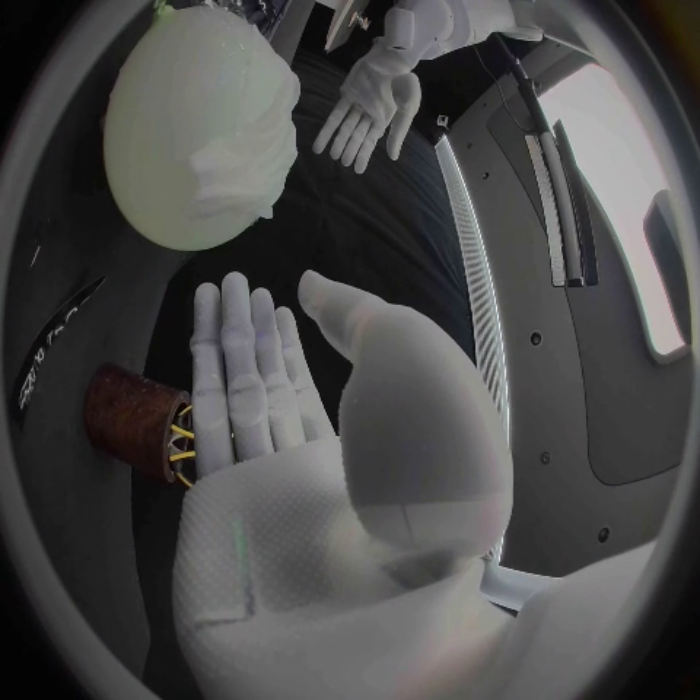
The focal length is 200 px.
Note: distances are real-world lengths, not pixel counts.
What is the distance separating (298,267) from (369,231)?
0.466 meters

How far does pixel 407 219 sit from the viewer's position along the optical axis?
1.173 metres

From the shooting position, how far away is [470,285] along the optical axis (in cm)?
151.0

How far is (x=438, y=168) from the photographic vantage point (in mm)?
1844

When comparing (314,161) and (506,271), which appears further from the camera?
(506,271)

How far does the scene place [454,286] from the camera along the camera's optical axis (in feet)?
4.528

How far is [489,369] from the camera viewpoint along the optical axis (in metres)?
1.293

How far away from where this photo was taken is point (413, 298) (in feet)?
3.423

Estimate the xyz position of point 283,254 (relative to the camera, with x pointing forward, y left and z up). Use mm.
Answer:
(665, 223, 278)

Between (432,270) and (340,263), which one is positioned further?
(432,270)

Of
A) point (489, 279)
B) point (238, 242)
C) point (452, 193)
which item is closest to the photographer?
point (238, 242)

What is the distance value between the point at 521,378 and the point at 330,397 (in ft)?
4.563

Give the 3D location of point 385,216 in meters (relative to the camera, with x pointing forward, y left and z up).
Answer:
(1.045, -0.241, 0.629)

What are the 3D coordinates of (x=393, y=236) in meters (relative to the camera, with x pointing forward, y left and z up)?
(1.043, -0.278, 0.520)

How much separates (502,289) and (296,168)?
161.4cm

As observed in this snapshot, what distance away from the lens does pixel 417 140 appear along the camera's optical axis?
1.716 m

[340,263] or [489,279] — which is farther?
[489,279]

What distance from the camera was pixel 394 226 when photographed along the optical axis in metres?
1.072

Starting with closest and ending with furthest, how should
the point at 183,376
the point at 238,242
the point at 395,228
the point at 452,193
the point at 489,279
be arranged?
the point at 183,376 < the point at 238,242 < the point at 395,228 < the point at 489,279 < the point at 452,193

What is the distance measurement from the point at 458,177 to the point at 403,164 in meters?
0.914

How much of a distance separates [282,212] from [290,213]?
3.7cm

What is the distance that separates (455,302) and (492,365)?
1.622 ft

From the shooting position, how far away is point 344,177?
92.1 cm
